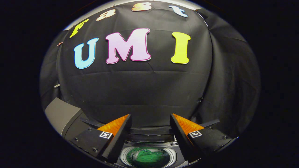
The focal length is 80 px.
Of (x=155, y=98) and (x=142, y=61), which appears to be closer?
(x=142, y=61)

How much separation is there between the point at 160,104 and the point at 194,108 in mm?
459

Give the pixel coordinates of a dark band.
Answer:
(149, 131)

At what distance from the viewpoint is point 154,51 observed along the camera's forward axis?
501 mm

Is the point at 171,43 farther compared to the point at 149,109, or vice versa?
the point at 149,109

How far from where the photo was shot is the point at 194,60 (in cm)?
55.0

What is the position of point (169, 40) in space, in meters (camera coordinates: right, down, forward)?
(0.138, -0.405, 0.470)

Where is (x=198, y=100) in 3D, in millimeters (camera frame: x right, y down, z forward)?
(528, 171, 737)

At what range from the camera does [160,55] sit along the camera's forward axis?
1.706ft

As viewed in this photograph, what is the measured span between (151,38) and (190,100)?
0.75 meters

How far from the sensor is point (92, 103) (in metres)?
0.63

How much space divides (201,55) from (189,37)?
22.8cm

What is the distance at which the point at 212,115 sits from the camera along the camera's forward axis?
55.5 cm

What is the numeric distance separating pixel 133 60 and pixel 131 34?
0.24 metres

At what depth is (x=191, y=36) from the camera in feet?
1.48

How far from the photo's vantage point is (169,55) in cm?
52.4

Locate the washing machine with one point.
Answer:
(149, 155)

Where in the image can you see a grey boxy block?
[61, 114]

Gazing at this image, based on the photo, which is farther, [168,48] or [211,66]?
[211,66]

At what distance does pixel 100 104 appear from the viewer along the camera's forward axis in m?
0.64
